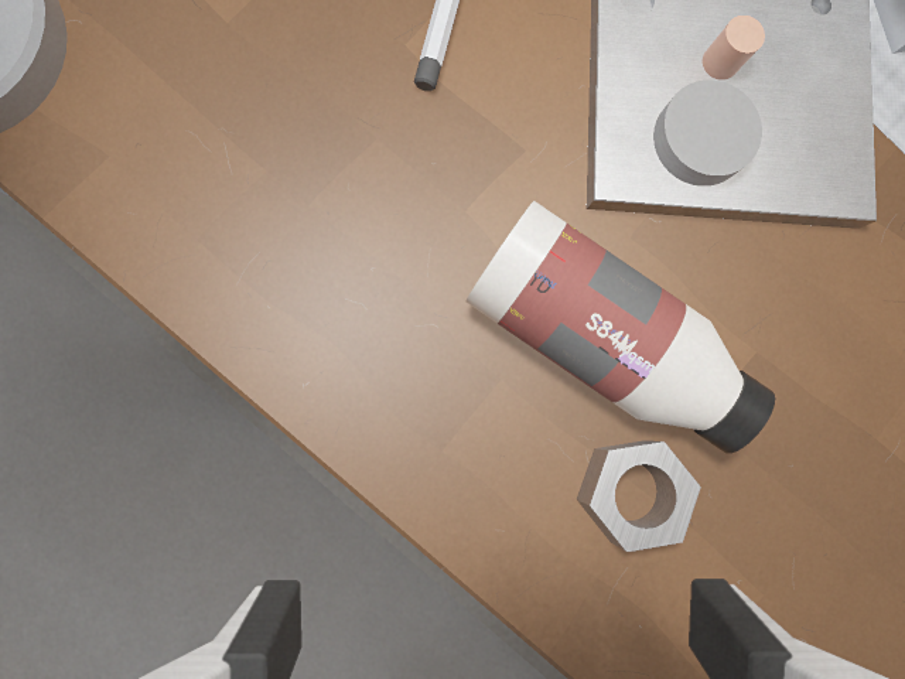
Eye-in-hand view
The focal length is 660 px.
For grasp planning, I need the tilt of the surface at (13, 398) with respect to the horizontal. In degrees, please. 90
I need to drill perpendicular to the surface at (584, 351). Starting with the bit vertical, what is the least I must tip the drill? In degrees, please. 49
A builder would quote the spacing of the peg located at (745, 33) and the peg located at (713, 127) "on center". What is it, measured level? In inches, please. 1.5
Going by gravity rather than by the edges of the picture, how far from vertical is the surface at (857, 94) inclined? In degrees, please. 90
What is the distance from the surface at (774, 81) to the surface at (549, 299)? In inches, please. 6.1
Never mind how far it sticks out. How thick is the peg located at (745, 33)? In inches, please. 0.6
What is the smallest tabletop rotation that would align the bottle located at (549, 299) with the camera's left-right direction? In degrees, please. 34
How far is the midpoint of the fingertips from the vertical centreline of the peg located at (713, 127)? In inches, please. 7.5
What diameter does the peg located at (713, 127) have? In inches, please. 1.6
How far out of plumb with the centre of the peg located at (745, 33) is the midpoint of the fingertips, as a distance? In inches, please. 8.9
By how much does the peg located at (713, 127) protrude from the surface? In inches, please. 0.5
